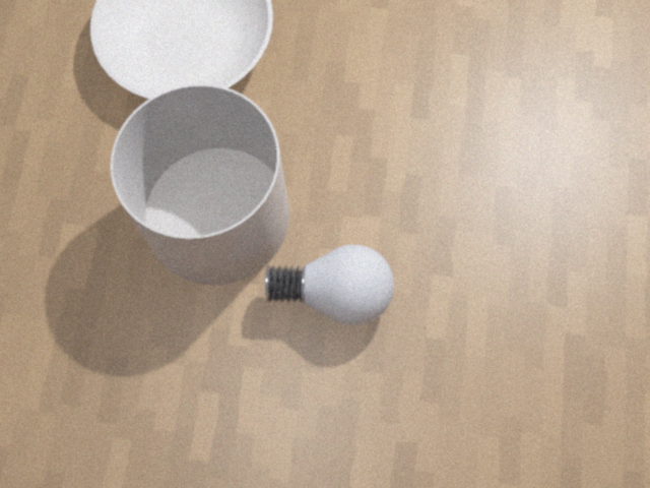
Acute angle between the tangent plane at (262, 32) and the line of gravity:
36°
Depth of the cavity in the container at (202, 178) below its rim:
3.6 inches
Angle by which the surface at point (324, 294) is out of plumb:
45°
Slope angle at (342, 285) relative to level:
23°
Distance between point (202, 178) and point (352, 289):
6.0 inches
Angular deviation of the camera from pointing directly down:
20°
